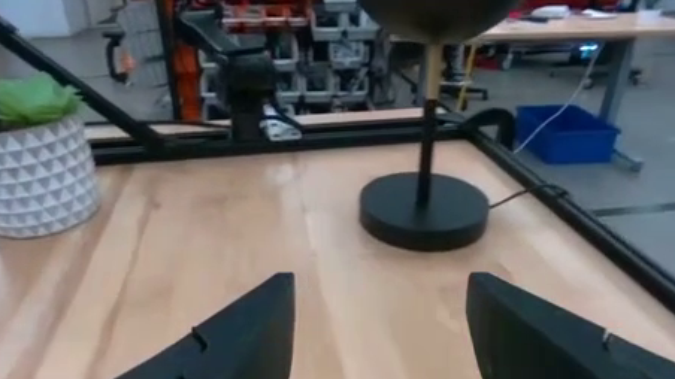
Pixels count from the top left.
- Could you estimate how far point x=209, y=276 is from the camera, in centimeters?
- ~47.4 cm
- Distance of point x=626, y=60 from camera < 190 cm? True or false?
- false
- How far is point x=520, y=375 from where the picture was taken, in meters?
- ~0.081 m
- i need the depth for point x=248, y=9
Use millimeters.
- ~2197 mm
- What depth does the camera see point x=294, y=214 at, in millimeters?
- ~591 mm
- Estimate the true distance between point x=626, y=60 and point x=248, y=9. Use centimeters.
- ~213.8 cm
